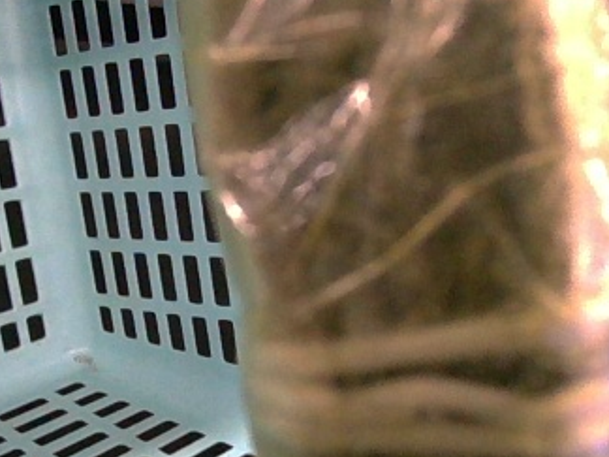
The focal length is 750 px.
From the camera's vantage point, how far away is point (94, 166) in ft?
1.05

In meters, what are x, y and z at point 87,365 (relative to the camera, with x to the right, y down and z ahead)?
(-0.103, 0.065, 0.349)

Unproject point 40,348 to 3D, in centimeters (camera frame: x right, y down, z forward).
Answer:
(-12.4, 5.6, 34.5)

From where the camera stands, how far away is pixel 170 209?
0.983 ft

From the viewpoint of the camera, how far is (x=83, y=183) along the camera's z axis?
33.1 centimetres

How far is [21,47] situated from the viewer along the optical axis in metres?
0.32

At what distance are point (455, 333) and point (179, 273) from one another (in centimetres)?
25.3

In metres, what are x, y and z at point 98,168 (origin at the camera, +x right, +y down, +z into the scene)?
(-0.093, -0.027, 0.338)

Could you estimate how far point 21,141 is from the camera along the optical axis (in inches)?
12.69

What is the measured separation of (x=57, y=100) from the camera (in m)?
0.33

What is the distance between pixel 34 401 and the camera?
32.7 cm

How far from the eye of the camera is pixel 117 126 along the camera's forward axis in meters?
0.31

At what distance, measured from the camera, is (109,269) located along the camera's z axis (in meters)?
0.34

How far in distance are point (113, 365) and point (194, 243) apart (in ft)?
0.28
